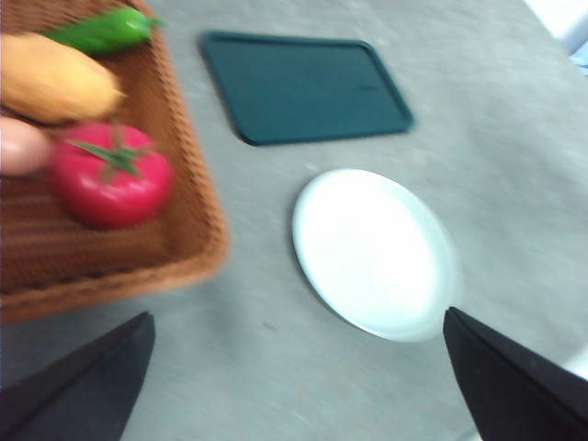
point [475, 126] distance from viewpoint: 647 millimeters
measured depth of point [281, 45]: 549 millimeters
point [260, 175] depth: 438 millimeters
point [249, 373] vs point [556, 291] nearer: Point [249, 373]
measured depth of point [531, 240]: 566 millimeters
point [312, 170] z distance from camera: 471 millimeters
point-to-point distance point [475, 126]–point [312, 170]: 323 millimeters
